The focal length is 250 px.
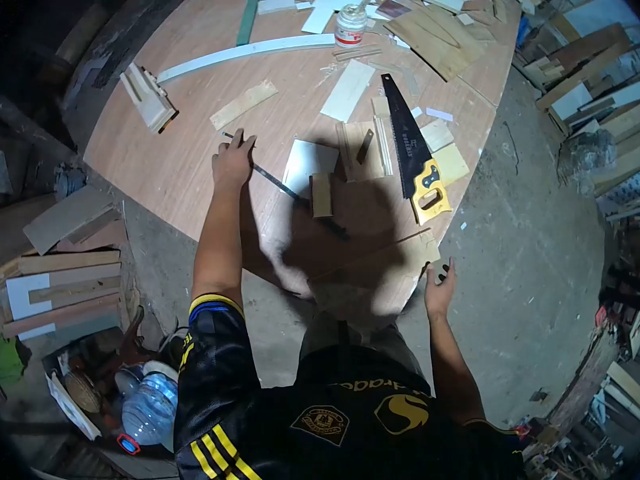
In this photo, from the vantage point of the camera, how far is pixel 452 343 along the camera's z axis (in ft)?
1.411

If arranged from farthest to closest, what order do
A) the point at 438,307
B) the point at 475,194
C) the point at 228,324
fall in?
the point at 475,194 → the point at 438,307 → the point at 228,324

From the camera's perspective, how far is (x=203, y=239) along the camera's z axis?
0.361 metres

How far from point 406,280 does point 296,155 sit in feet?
1.391

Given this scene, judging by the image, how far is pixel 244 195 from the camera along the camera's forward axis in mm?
586

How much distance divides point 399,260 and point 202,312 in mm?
477

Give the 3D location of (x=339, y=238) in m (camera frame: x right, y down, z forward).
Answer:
(0.047, -0.004, 0.597)

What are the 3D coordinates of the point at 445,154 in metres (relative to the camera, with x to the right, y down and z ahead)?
(0.318, -0.226, 0.549)

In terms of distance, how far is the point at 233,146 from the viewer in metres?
0.500

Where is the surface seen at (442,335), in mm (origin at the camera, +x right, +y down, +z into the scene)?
(257, 202, 446)

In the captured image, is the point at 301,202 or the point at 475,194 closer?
the point at 301,202

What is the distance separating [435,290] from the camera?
52.5 cm

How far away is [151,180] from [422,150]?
2.452 ft

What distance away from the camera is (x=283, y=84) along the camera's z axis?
550 millimetres

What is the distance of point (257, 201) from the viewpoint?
588 mm

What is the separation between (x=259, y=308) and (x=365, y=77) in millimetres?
1289

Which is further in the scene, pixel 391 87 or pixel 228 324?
pixel 391 87

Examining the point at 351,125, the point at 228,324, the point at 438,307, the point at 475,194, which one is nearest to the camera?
the point at 228,324

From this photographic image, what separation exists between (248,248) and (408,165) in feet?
1.474

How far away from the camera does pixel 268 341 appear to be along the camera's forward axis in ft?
4.710

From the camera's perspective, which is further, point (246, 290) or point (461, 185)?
point (246, 290)

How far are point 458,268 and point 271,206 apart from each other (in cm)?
138.4

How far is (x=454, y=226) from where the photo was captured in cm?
140.5
